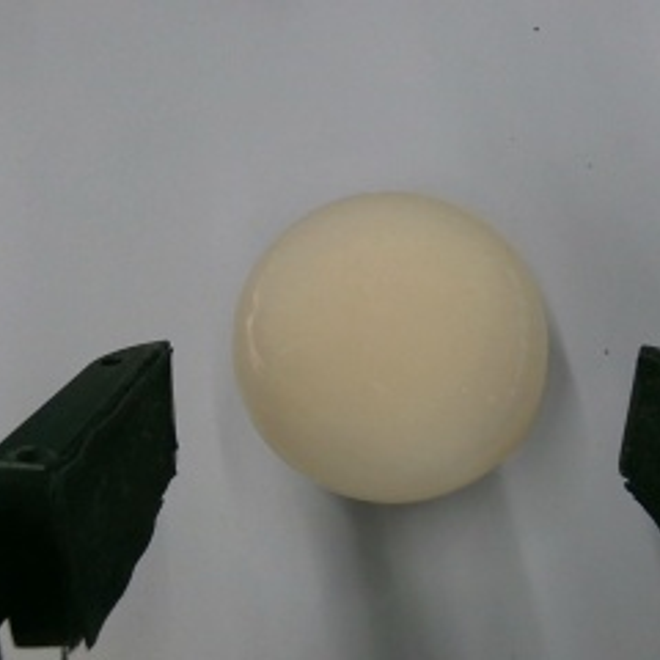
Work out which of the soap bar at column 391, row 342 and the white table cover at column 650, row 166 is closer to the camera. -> The soap bar is in front.
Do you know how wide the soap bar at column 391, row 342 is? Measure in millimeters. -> Best guess: 63 millimeters.
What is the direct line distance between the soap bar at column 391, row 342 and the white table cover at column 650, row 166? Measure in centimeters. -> Estimated: 9.7 centimeters.
